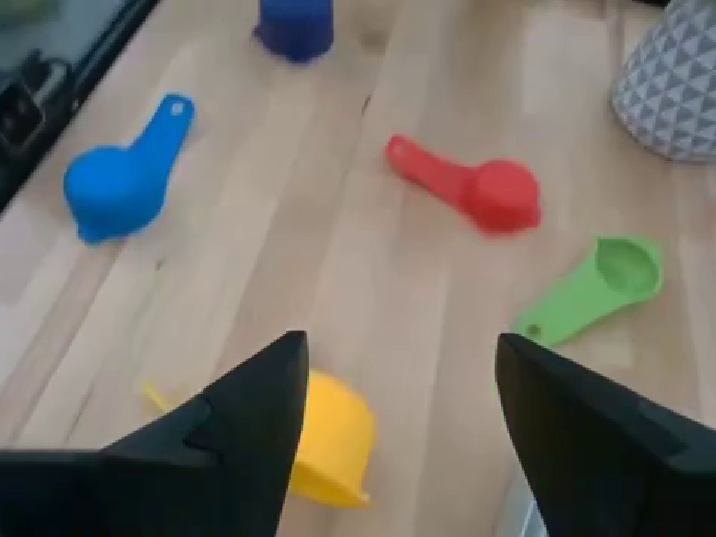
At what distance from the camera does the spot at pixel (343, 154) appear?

41.3 centimetres from the camera.

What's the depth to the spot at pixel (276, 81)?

I'd say 44.7 centimetres.

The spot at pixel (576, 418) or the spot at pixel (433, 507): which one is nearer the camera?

The spot at pixel (576, 418) sits closer.

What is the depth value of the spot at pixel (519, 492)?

28.8 centimetres or so.

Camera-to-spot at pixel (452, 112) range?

The depth is 45.2 centimetres.

